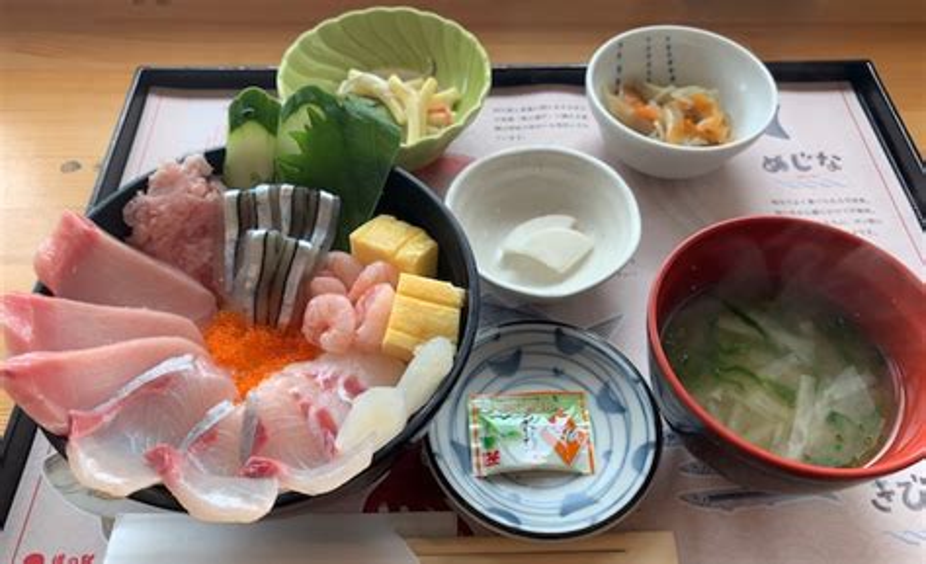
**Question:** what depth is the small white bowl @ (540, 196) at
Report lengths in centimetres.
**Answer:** around 66 centimetres

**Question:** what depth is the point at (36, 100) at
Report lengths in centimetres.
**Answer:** around 73 centimetres

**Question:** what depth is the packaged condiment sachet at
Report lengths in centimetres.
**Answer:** around 55 centimetres

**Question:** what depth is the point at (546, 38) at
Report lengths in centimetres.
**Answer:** around 78 centimetres

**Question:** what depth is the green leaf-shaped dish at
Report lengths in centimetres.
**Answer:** around 72 centimetres

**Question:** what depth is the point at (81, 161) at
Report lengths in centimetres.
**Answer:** around 69 centimetres

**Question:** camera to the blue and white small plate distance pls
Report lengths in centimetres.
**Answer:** around 54 centimetres

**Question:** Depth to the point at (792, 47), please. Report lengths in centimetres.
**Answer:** around 78 centimetres

